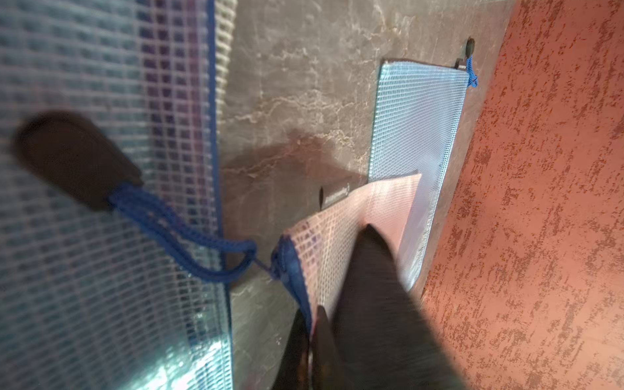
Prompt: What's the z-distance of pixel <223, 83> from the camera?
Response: 68 millimeters.

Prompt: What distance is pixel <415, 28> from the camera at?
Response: 156 millimeters.

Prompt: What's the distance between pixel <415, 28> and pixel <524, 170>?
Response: 549 millimeters.

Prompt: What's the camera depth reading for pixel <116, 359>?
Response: 67 millimeters.

